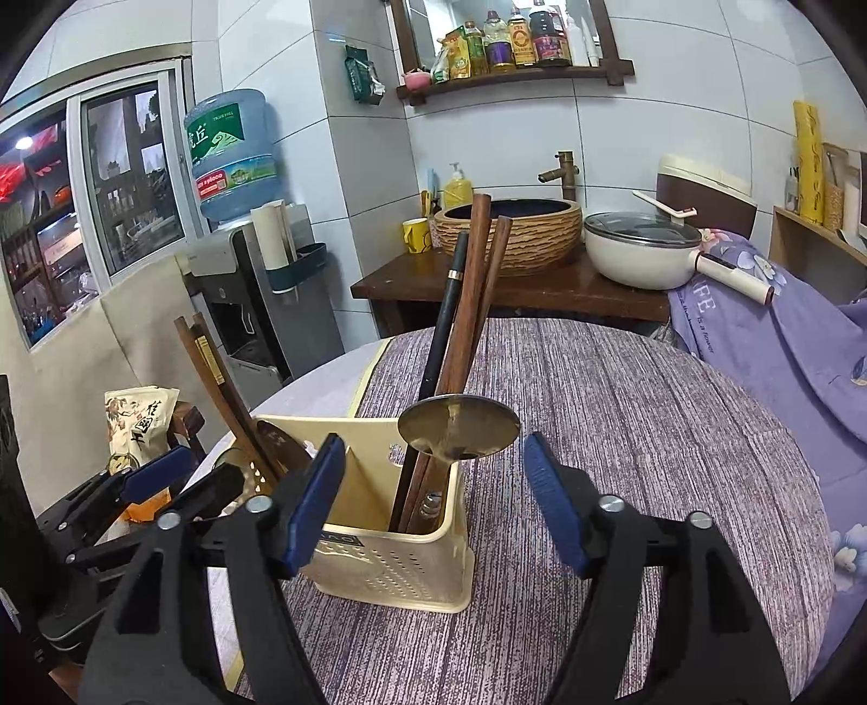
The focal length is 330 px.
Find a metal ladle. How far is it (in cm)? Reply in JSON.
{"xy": [447, 427], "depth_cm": 11.5}
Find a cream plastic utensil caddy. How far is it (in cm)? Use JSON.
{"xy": [359, 561], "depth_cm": 14.6}
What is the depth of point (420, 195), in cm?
113.1
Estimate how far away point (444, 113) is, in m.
0.928
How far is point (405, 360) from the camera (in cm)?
50.0
